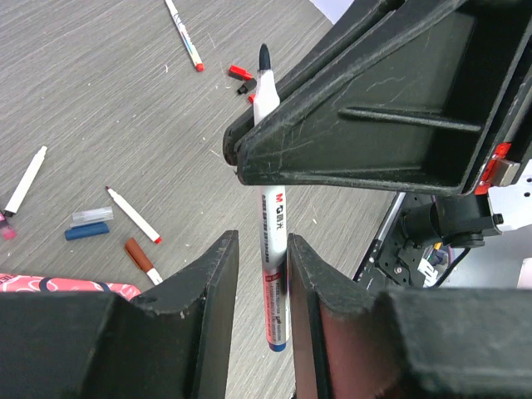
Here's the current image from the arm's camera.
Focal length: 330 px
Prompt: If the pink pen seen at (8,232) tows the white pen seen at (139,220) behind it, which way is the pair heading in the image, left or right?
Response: left

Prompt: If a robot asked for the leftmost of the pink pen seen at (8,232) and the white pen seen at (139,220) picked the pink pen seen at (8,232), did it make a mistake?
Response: no

